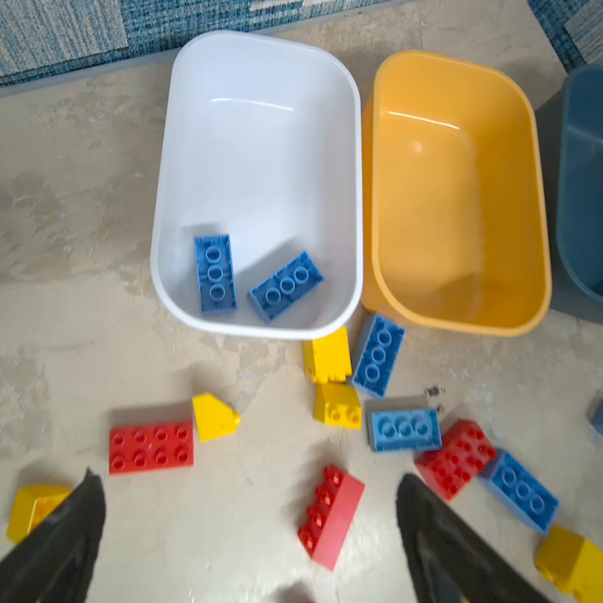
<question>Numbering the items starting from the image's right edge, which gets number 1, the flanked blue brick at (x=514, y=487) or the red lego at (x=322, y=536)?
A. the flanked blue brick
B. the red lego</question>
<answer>A</answer>
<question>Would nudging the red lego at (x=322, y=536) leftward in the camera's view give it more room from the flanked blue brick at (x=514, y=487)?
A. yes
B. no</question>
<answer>A</answer>
